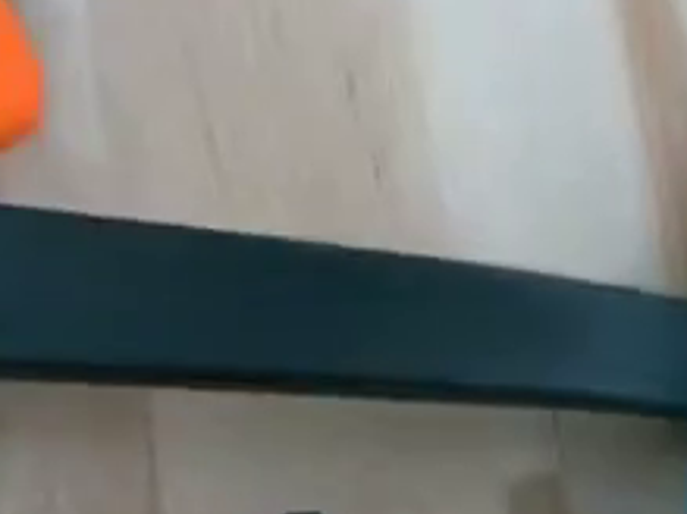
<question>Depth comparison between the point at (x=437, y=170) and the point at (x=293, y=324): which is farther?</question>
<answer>point at (x=437, y=170)</answer>
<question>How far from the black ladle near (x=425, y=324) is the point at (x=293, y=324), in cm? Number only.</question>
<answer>1.6</answer>
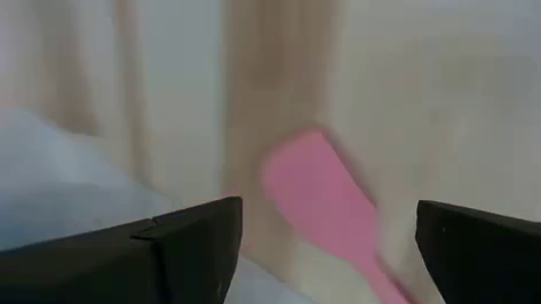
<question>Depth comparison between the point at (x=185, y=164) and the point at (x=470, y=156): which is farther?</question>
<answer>point at (x=185, y=164)</answer>
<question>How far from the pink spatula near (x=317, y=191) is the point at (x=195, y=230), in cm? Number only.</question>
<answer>9.0</answer>
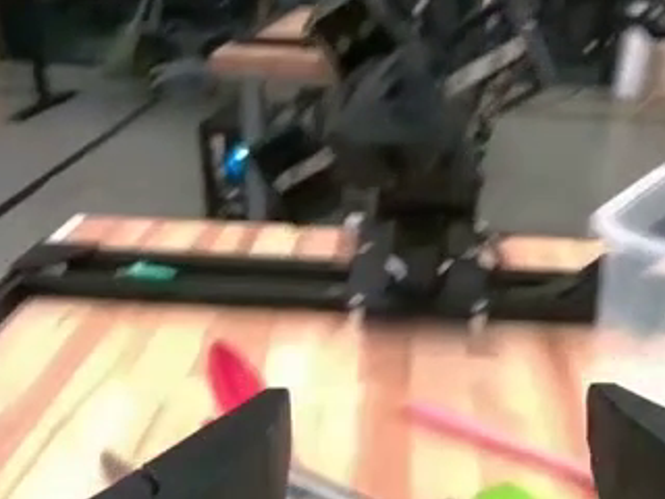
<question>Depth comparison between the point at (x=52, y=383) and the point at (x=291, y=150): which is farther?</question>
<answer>point at (x=52, y=383)</answer>
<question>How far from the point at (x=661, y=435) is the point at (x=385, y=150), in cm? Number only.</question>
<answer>32.8</answer>
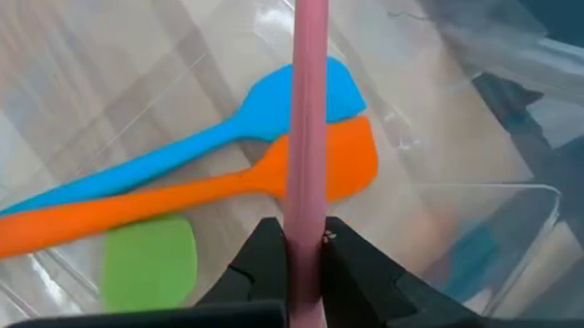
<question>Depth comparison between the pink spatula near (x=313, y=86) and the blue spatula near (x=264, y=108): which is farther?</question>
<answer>blue spatula</answer>
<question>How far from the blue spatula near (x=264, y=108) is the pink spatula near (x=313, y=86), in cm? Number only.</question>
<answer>13.0</answer>
